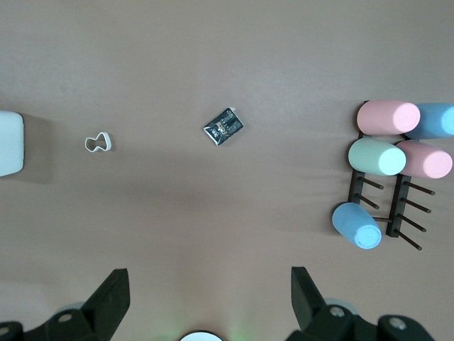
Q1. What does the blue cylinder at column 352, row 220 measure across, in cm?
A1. Something like 6.8 cm.

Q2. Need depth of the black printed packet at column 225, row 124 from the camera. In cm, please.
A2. About 61.7 cm.

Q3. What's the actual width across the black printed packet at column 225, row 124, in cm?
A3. 5.1 cm

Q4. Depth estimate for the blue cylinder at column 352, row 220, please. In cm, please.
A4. Roughly 56.6 cm.

